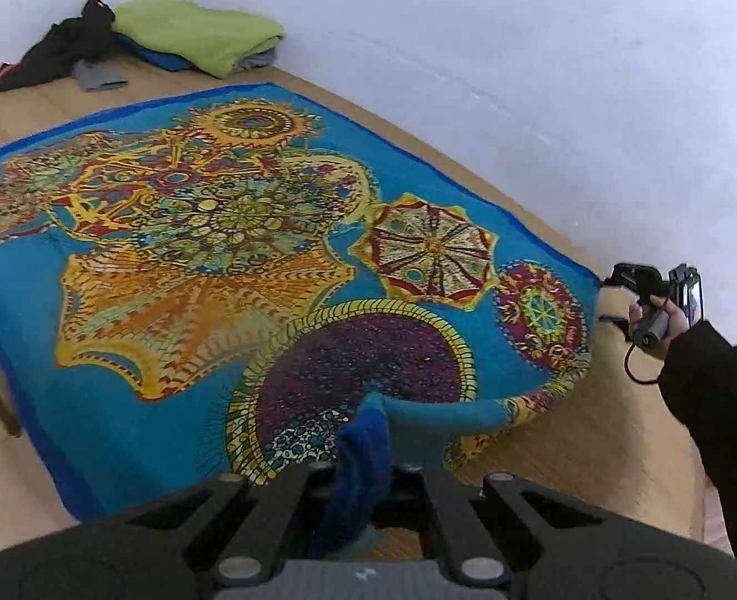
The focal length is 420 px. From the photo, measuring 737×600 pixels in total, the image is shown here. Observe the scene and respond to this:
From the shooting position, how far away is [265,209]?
511 millimetres

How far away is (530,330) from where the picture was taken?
21.32 inches

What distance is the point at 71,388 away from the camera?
0.269m

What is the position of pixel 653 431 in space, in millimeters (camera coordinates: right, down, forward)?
(466, 198, 536)

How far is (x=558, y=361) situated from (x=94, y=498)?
553 mm

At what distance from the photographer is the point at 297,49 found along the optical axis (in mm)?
909

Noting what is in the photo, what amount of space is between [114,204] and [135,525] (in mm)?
473

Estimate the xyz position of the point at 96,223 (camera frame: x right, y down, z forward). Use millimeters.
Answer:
(-305, -95, 394)

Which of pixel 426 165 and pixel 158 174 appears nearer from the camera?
pixel 158 174

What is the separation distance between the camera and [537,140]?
2.403 feet

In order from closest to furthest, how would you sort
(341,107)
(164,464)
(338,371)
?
(164,464) → (338,371) → (341,107)

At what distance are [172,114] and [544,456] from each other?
2.504ft

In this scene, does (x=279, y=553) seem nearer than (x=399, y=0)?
Yes

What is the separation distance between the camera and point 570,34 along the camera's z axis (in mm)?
589

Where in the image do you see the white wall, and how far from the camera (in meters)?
[531, 64], 0.662 meters

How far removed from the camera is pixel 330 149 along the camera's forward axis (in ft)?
2.278

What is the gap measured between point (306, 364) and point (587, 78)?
70.6cm

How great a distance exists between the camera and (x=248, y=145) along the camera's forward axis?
2.013ft
